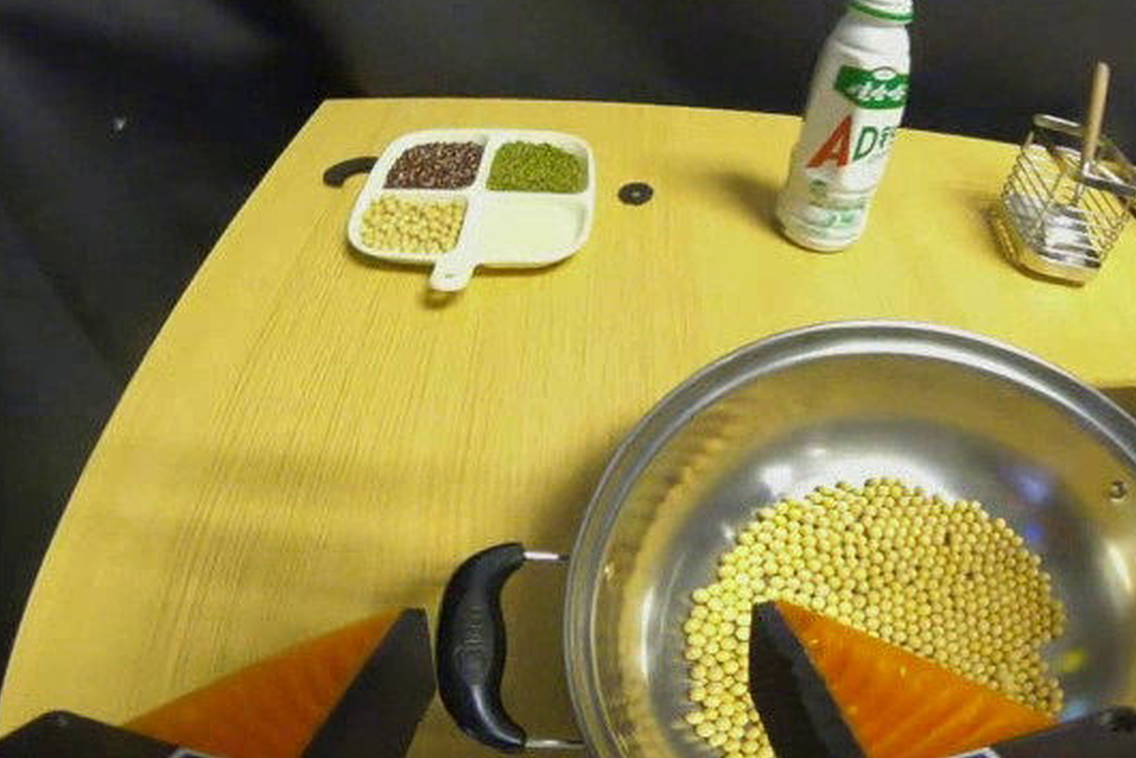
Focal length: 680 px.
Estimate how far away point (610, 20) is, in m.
0.602
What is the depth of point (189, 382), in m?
0.332
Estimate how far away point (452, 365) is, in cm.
35.7
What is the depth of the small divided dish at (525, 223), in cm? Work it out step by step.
True span ≈ 16.2 cm
Edges: (351, 209), (591, 209)
Span in pixels = 591 - 351 = 240 px
Distance from the camera = focal length · true span / span in pixels = 680 · 16.2 / 240 = 45.9 cm
